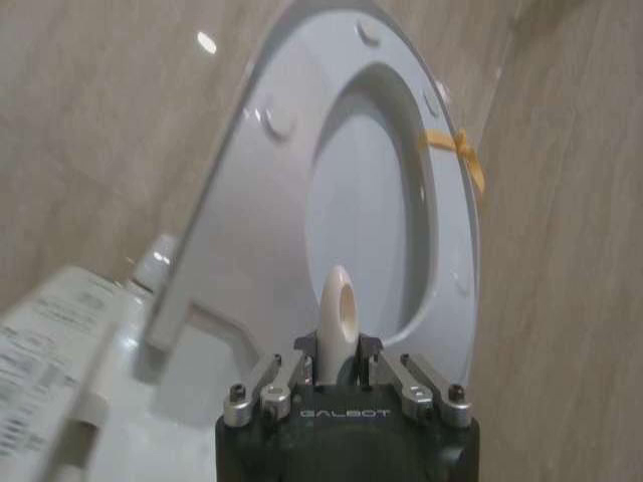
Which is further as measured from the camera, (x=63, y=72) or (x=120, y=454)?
(x=63, y=72)

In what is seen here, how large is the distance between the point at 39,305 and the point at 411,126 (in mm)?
483

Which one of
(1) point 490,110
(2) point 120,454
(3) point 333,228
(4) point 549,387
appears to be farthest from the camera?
(1) point 490,110

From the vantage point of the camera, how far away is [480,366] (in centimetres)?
72.7

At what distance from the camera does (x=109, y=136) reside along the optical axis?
1.712 ft

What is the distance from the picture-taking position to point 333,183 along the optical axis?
454mm

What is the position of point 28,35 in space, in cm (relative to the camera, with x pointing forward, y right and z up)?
(47.6, -42.8, 23.1)

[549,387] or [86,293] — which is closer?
[86,293]

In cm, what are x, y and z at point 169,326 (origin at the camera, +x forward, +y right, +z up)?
(31.6, -14.8, -5.9)

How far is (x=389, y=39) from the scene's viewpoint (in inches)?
19.47

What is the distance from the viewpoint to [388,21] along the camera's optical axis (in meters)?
0.531

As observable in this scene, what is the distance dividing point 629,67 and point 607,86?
0.134 ft

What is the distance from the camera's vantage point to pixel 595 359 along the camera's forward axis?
55.5 cm

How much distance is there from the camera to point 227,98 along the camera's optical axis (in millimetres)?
615

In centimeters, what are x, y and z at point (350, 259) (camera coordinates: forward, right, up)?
(45.6, 3.9, -1.4)

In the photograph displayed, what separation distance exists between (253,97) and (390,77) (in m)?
0.247

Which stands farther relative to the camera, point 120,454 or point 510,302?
point 510,302

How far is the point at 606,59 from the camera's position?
2.443ft

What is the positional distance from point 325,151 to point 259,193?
0.159 meters

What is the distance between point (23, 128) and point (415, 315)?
59.8 cm

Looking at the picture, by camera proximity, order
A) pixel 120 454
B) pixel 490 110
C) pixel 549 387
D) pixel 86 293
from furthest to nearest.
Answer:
pixel 490 110 → pixel 549 387 → pixel 86 293 → pixel 120 454

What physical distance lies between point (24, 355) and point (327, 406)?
0.239 m

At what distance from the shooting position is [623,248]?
58.1 centimetres
